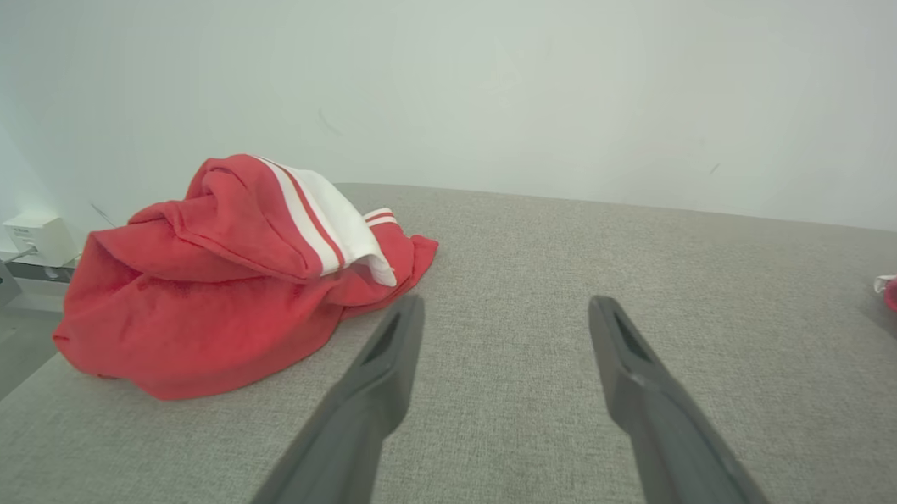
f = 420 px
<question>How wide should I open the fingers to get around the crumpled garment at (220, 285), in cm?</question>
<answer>9.9 cm</answer>
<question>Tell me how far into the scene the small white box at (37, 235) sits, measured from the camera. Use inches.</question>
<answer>28.9 in</answer>
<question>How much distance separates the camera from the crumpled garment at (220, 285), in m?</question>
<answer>0.198 m</answer>
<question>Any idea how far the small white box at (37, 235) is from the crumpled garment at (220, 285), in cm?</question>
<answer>89.5 cm</answer>
